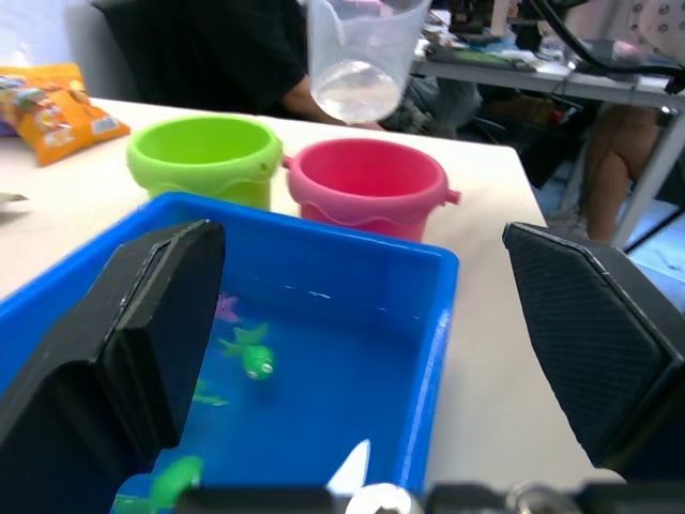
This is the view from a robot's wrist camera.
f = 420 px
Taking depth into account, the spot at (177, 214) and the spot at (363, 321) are 14 centimetres apart.
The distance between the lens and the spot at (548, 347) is 8 centimetres.
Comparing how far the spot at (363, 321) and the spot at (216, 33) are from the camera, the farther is the spot at (216, 33).
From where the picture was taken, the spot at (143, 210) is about 26 centimetres away.
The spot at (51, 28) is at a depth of 70 centimetres.
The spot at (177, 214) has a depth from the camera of 28 centimetres.
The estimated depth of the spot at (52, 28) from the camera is 70 centimetres.
